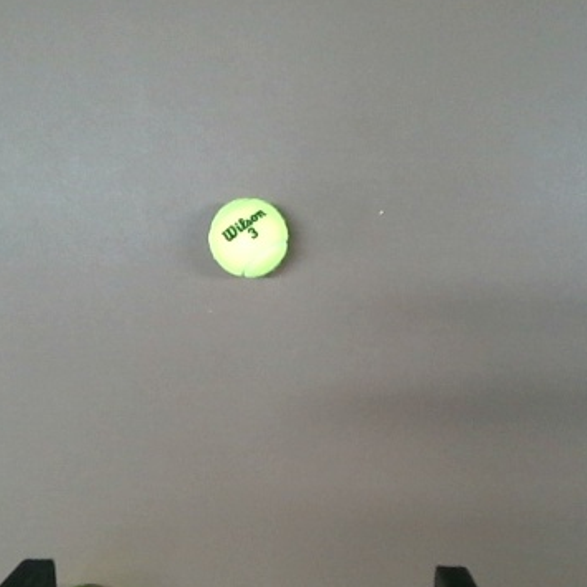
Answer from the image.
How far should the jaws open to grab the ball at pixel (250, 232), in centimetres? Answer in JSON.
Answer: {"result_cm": 6.8}
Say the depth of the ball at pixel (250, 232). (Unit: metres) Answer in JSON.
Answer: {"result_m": 0.535}
